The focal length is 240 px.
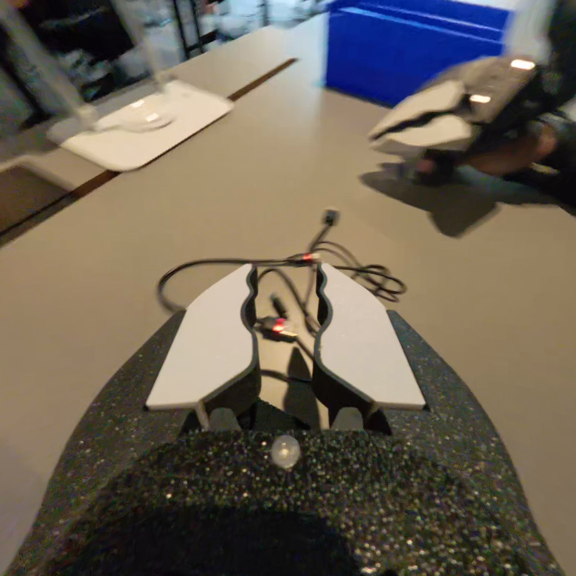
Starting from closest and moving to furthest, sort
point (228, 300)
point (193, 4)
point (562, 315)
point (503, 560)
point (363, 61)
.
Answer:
point (503, 560)
point (228, 300)
point (562, 315)
point (363, 61)
point (193, 4)

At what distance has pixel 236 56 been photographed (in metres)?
0.515

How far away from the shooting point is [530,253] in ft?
0.899

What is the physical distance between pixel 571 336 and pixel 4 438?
459 millimetres

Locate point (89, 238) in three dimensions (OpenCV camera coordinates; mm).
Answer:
(-205, -51, 249)

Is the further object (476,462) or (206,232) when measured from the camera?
(206,232)

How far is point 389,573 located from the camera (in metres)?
0.037

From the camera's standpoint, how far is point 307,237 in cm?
26.8

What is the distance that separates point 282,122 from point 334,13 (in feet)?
0.611

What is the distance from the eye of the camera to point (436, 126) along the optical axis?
258mm

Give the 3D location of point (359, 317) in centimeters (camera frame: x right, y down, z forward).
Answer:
(2.7, 1.1, 9.2)

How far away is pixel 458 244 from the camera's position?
27.5 cm

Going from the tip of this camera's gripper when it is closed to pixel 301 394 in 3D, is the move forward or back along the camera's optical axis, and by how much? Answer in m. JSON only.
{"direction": "forward", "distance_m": 0.042}

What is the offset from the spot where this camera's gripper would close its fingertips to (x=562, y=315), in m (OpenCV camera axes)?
(0.267, 0.036, 0.091)

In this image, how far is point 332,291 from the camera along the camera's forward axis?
0.106 m

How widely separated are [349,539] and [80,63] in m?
2.603

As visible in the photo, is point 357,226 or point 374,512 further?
point 357,226

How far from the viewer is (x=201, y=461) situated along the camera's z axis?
1.89 inches

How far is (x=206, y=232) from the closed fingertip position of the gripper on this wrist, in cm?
15.7

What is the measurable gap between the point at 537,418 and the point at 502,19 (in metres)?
0.660

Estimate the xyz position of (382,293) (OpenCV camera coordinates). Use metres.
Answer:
(0.093, 0.005, 0.236)

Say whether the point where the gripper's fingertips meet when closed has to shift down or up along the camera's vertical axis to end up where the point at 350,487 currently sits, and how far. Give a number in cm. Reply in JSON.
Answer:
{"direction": "down", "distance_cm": 4.7}

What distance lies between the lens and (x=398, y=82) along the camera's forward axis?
1.366 feet

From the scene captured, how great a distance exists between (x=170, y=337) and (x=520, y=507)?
9.5 cm

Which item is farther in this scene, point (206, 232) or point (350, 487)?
point (206, 232)

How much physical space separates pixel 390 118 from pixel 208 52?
19.10 inches

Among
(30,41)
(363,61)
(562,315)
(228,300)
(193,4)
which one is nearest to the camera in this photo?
(228,300)
